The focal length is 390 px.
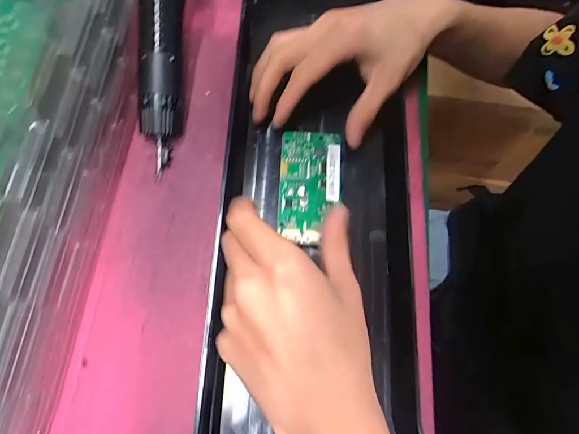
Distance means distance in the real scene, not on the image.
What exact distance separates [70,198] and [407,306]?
29.5 cm

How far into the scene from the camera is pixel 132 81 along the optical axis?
0.324 meters

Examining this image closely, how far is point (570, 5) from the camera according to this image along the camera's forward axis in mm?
639

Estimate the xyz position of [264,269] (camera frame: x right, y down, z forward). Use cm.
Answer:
(-1.3, 2.7, 20.1)

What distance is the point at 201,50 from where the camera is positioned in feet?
1.161

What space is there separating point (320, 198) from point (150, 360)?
0.560 feet

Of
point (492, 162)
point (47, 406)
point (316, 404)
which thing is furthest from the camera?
point (492, 162)

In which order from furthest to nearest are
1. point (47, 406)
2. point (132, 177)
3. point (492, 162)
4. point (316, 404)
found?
point (492, 162), point (132, 177), point (47, 406), point (316, 404)

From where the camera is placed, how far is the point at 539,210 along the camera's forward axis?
0.411m

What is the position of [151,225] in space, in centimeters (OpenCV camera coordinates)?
(-10.8, 0.7, 30.5)

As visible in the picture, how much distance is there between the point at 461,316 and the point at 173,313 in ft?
1.039

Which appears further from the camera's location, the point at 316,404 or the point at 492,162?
the point at 492,162

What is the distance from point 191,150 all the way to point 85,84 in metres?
0.091

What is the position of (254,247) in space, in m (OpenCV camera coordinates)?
(-0.019, 0.016, 0.212)

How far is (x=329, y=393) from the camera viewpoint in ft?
0.605

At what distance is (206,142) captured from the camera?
0.331 metres

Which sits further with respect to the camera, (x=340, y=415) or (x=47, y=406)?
(x=47, y=406)

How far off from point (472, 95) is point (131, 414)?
0.635 metres

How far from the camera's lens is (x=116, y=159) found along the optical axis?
31.3 cm

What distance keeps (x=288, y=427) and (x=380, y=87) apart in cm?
23.8

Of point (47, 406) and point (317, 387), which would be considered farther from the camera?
point (47, 406)

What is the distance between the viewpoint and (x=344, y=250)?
24.0 centimetres

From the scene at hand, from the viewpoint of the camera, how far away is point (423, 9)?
0.986 feet
